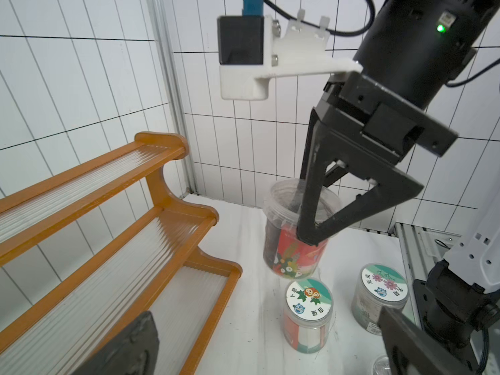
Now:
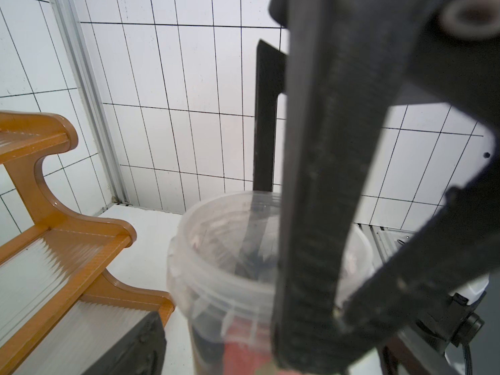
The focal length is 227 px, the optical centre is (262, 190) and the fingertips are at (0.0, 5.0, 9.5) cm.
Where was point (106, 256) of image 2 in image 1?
[201, 232]
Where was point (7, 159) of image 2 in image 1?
[158, 166]
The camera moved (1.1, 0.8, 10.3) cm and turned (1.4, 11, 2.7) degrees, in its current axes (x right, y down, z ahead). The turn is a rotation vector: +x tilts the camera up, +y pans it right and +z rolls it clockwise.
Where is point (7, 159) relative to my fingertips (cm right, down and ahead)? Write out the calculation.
Match in image 1: (158, 166)
Lens distortion: small
Corrected for the turn = (158, 166) rotated by (-1.4, -11, -2.7) degrees = (99, 176)
Disparity in x = 99 - 7 = 92 px
Pixels from centre = 99 - 262 = -163 px
Depth = (focal length * move right - pixels from centre * move ahead) / disparity = (227 * 1.1 - (-163) * 10.3) / 92 = (249.7 - (-1678.9)) / 92 = 1928.6 / 92 = 21.0 cm
Right of the camera ~ -23.8 cm
Down from the camera ~ -2.7 cm
From the fingertips = (right, down, depth) - fingertips = (-23.8, -2.7, 21.0) - (0.0, 5.0, 9.5) = (-23.8, -7.7, 11.5) cm
Would closing now pinch that exact spot? no
